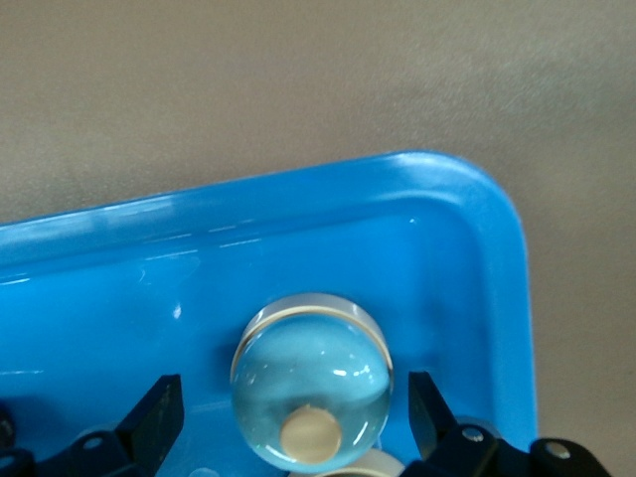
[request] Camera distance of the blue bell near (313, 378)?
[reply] 12.5cm.
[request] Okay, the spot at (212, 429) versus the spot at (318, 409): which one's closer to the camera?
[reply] The spot at (318, 409).
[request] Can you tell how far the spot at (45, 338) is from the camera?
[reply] 16.0cm.
